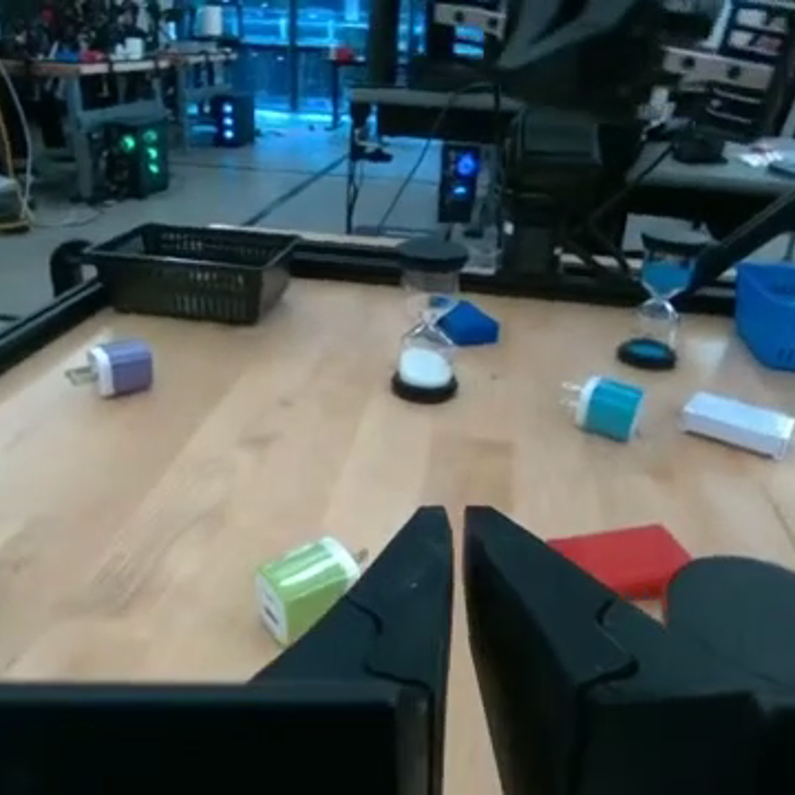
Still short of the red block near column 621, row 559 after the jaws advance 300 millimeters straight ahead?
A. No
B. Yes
A
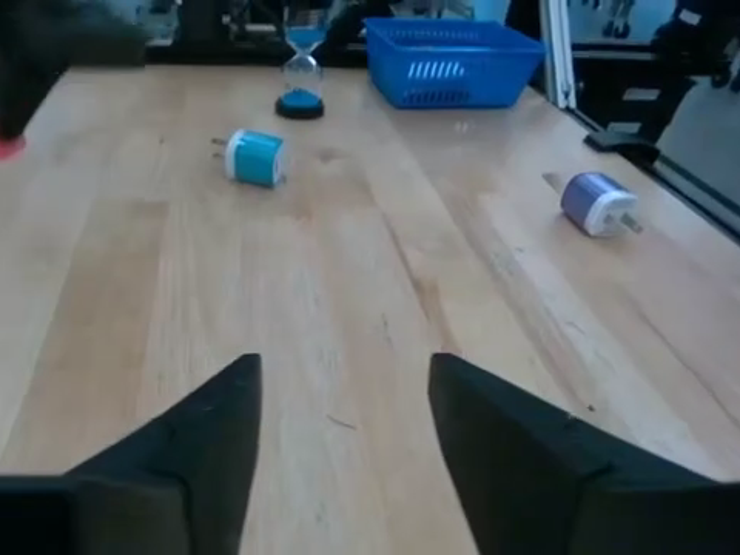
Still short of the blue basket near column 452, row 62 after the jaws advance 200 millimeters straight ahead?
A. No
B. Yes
B
